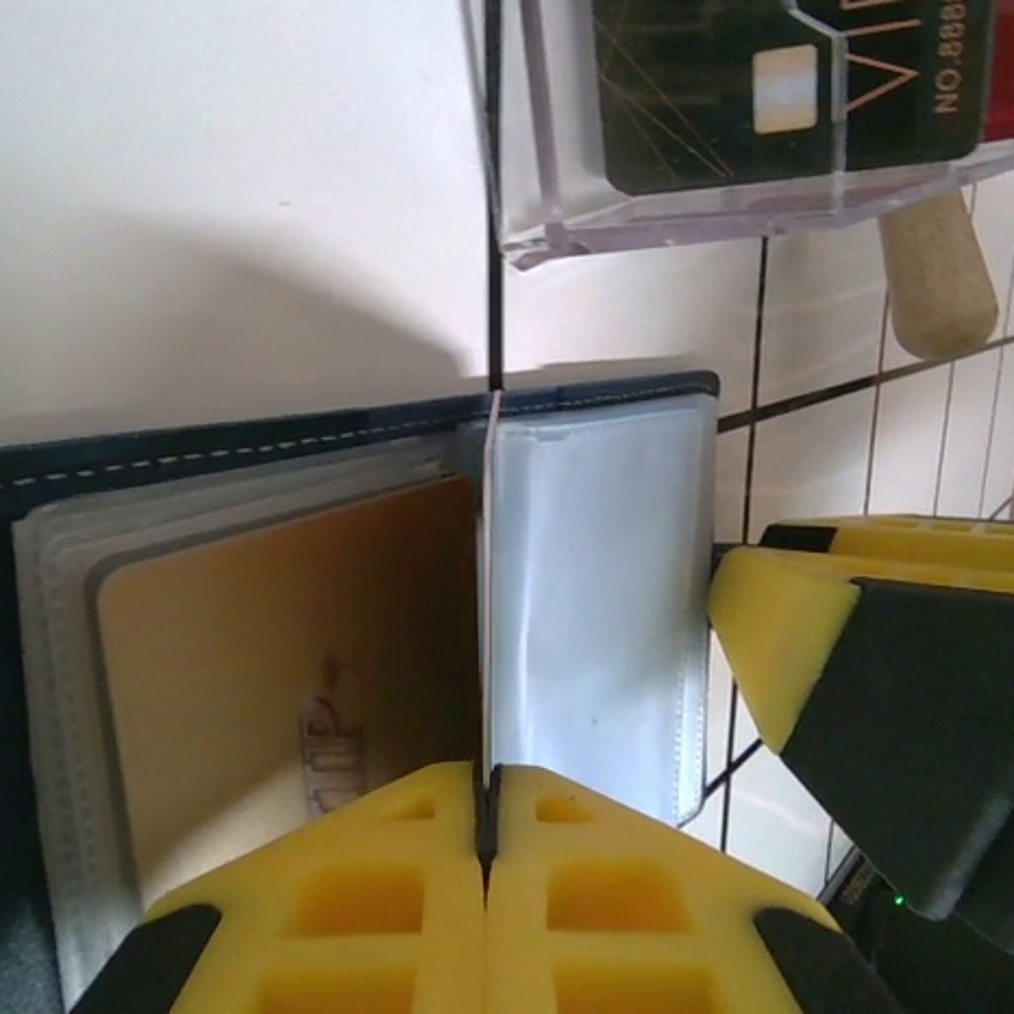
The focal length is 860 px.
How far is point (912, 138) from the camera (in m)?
0.123
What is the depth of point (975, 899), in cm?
14.3
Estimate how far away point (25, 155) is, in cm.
8.1
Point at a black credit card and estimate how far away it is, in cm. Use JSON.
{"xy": [727, 77], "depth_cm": 12.6}
